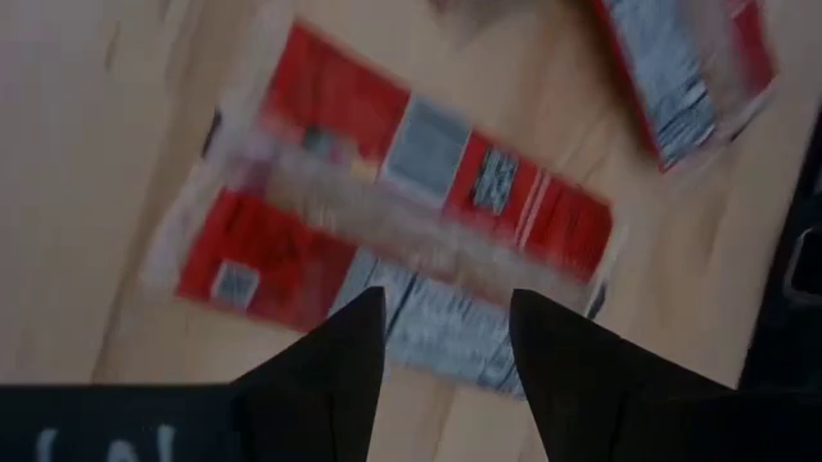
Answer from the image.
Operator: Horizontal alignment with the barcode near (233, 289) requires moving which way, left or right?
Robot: left
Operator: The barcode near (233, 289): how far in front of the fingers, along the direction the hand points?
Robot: 35 millimetres
